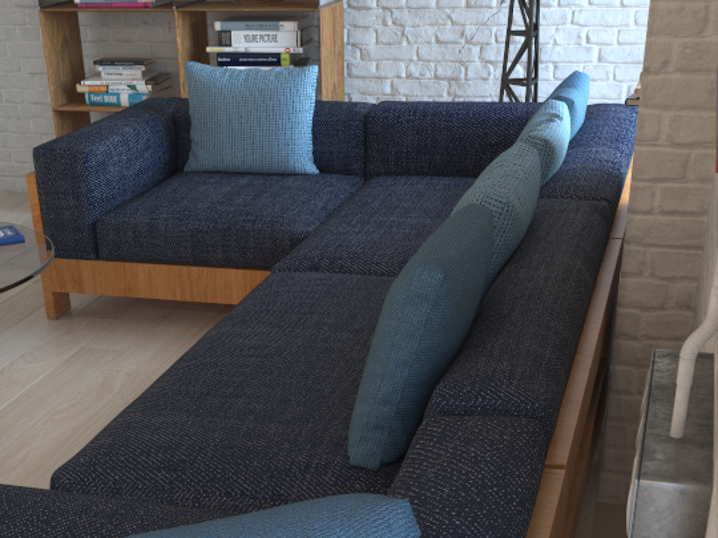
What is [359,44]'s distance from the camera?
564cm

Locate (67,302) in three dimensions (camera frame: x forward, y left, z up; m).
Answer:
(4.46, 1.11, -0.12)

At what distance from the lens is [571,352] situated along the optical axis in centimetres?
234

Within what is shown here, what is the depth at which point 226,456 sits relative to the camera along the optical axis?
2.29m

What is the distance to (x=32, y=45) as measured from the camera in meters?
6.06

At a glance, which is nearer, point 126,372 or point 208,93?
point 126,372

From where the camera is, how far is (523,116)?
4.54 m

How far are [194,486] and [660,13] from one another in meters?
1.38

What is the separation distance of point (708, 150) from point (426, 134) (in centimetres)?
203

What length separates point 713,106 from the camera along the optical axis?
8.68 feet

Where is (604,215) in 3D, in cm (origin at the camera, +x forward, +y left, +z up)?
(319, -64, 13)

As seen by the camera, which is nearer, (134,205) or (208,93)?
(134,205)

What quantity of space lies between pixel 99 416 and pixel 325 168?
1.63 metres

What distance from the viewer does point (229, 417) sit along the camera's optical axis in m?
2.45

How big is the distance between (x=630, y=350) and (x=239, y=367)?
0.94 m

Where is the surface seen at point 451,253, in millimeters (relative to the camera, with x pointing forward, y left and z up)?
(2247, -172, 26)

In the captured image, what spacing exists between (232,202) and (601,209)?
1528 millimetres

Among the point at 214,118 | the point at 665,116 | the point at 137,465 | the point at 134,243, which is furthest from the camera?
the point at 214,118

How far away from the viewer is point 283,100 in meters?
4.60

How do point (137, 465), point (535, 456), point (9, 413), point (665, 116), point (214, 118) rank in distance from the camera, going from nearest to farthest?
1. point (535, 456)
2. point (137, 465)
3. point (665, 116)
4. point (9, 413)
5. point (214, 118)

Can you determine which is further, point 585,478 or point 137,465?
point 585,478

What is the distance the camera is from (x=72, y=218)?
4212 millimetres

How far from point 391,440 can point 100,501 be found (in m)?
0.57
